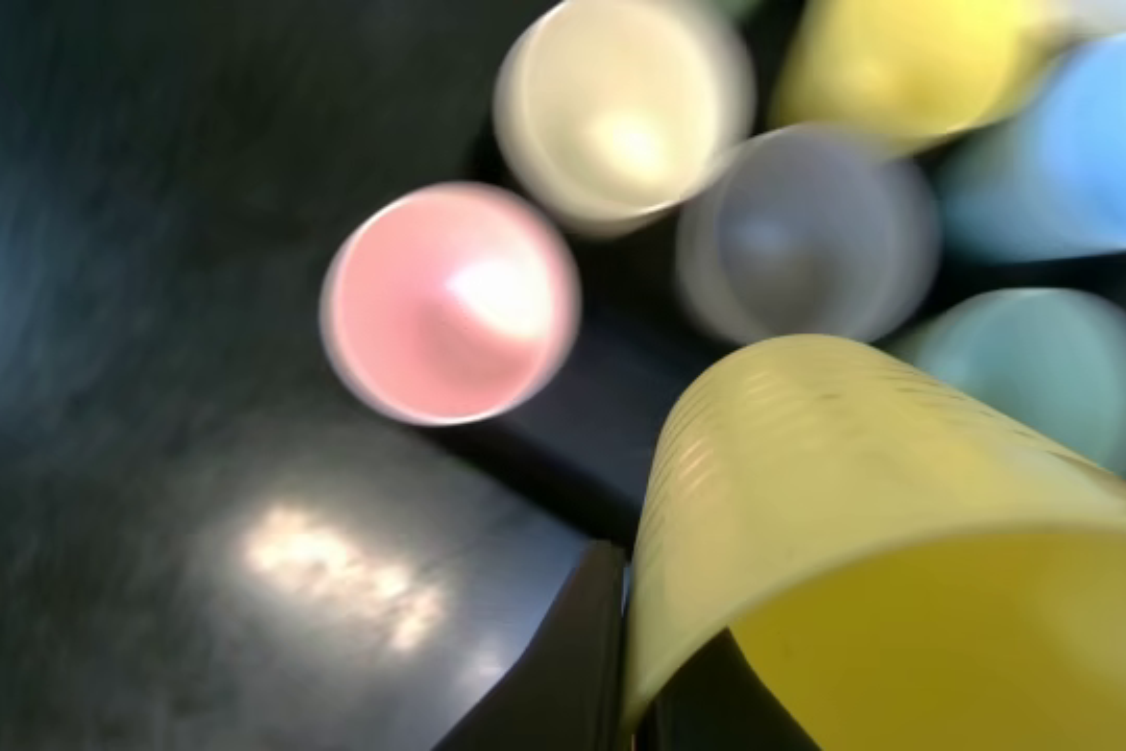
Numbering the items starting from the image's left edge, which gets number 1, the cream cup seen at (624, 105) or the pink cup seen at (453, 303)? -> The pink cup
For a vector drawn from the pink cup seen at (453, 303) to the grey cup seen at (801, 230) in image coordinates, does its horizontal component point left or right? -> Right
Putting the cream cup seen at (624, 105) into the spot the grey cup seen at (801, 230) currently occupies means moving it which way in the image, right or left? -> Right
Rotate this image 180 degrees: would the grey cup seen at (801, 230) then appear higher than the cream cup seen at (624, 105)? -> Yes
